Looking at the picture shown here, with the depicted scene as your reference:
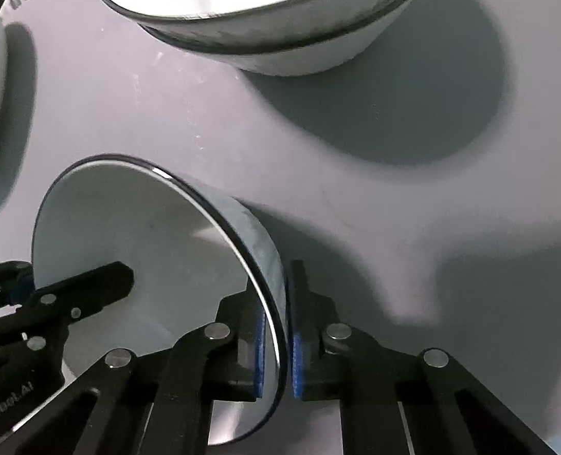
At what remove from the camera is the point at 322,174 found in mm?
157

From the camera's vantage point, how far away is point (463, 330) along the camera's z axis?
0.500ft

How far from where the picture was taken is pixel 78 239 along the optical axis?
0.134 meters

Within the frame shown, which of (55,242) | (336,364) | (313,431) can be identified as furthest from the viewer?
(313,431)

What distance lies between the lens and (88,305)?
0.130m

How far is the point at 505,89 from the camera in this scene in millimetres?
129

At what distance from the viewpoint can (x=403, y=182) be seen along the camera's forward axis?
14.9 centimetres

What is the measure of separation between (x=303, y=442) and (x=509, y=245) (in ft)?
0.576

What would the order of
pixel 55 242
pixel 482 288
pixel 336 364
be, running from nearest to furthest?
pixel 336 364, pixel 55 242, pixel 482 288

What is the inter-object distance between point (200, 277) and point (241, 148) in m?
0.071

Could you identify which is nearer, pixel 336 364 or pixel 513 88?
pixel 336 364

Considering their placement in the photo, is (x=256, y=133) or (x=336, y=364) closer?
(x=336, y=364)

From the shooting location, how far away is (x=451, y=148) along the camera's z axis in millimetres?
141

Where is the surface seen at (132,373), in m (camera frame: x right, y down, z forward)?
(-0.036, 0.037, 0.066)

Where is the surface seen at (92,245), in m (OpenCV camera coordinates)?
(-0.094, 0.011, 0.141)

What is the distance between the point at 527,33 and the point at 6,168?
41.6 centimetres

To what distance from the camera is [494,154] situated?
0.136 meters

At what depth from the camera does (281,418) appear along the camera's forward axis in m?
0.179

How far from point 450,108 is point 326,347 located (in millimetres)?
131

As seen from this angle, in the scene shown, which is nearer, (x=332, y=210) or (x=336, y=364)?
(x=336, y=364)

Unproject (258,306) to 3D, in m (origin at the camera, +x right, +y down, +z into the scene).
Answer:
(-0.007, 0.025, 0.098)

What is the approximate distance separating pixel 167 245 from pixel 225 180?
0.046 metres
